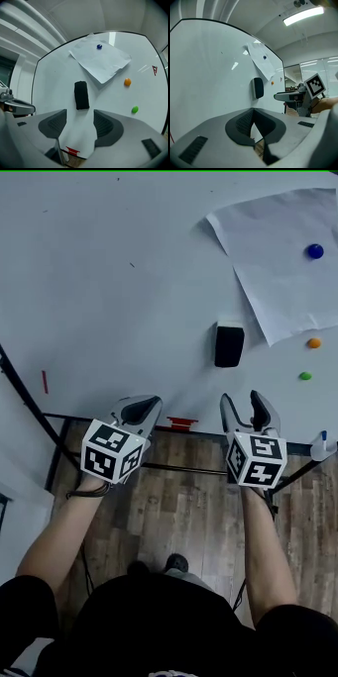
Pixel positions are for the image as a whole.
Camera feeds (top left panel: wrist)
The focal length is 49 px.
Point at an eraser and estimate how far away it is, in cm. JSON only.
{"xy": [81, 95], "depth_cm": 18.7}
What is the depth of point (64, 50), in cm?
33.4
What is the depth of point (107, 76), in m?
0.17
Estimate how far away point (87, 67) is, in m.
0.23
